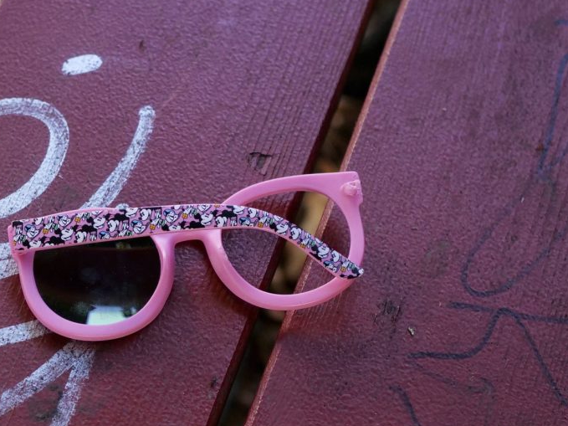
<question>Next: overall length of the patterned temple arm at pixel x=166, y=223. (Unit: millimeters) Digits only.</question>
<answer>126</answer>
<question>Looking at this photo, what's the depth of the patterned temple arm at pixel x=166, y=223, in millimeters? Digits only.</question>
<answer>454</answer>
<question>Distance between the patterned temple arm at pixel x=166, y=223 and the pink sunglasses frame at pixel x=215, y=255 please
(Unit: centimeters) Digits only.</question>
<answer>2.2</answer>
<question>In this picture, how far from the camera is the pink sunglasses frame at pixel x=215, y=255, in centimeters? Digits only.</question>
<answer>45.8</answer>
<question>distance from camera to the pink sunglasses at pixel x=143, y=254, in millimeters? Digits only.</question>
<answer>459</answer>
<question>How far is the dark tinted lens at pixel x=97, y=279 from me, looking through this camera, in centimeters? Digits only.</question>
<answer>45.8</answer>
